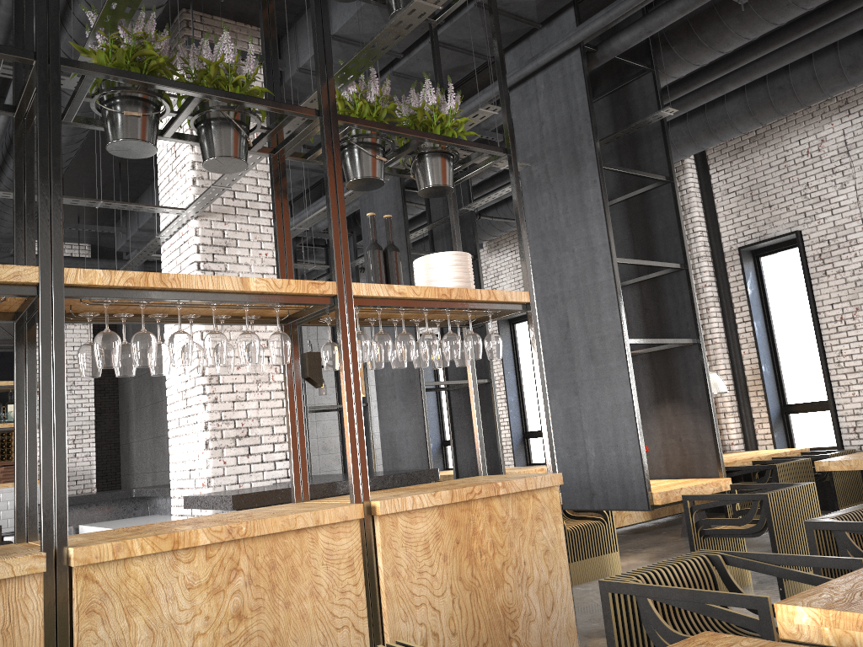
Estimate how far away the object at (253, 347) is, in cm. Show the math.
Edge pixels: (251, 316), (251, 371)
Real span ~ 26.6 cm
Span in pixels = 371 - 316 = 55 px
Focal length ~ 750 px
Distance = focal length * real span / span in pixels = 750 * 26.6 / 55 = 362.7 cm
